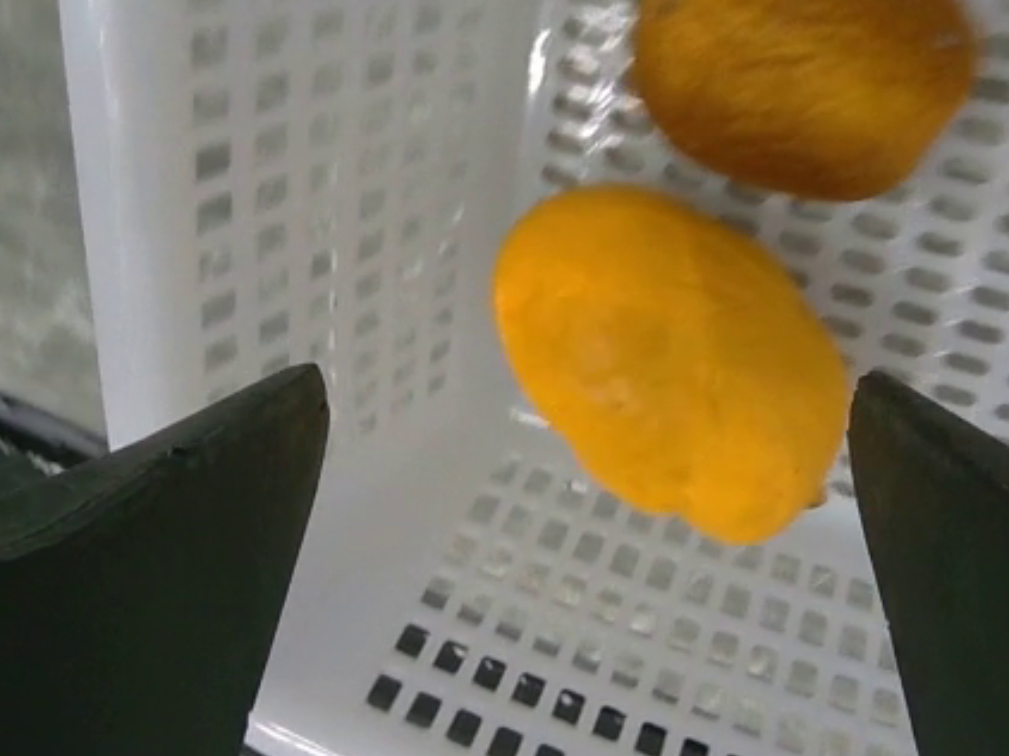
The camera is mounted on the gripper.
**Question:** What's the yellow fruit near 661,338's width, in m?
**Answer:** 0.060 meters

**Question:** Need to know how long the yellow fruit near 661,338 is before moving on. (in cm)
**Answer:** 8.8 centimeters

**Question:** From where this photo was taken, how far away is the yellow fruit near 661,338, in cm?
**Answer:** 19.2 centimeters

